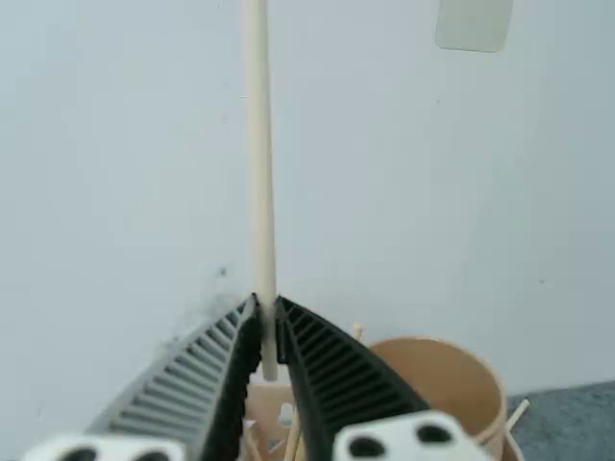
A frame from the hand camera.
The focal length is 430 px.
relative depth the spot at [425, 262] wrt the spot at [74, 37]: 9 centimeters
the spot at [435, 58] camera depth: 35 centimeters
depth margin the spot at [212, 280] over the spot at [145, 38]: 6 centimeters
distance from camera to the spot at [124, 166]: 35 centimeters
